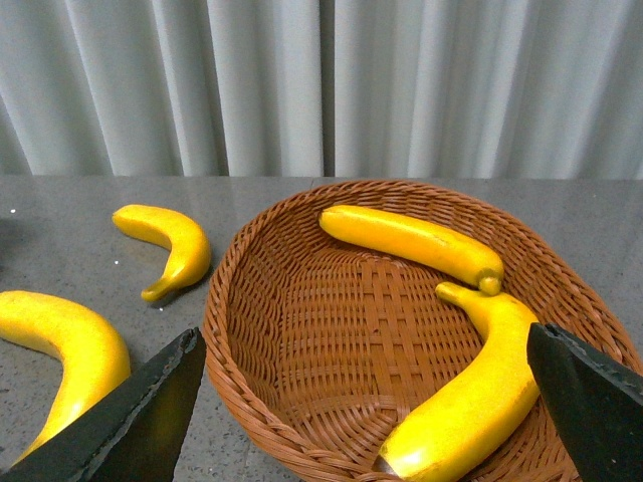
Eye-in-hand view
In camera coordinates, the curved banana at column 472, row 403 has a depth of 21 centimetres.
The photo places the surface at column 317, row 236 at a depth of 41 centimetres.
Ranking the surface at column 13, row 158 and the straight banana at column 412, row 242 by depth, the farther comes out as the surface at column 13, row 158.
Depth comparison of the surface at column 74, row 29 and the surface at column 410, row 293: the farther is the surface at column 74, row 29.
